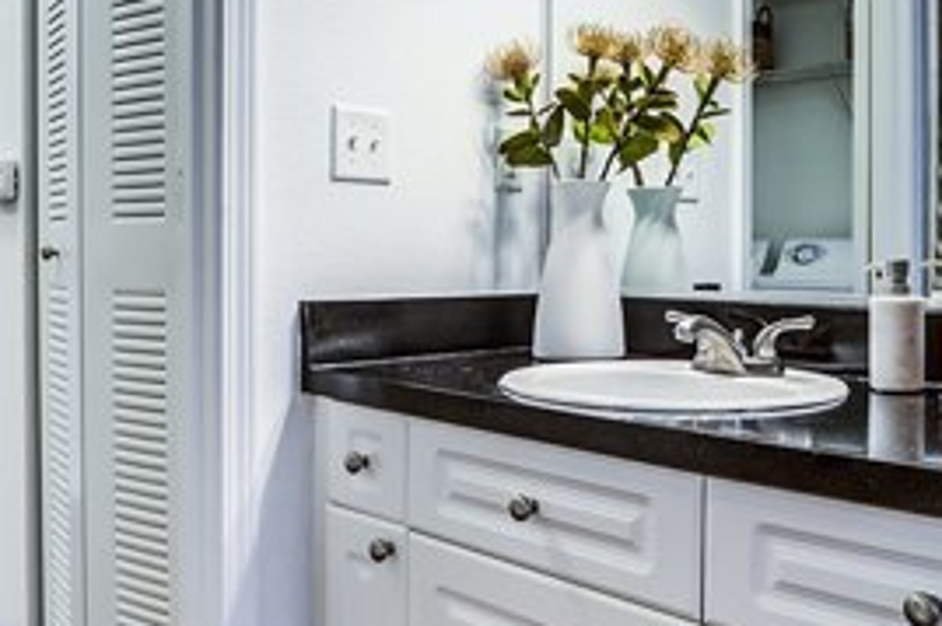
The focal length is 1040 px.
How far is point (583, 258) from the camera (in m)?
1.640
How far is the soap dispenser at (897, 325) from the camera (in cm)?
130.1
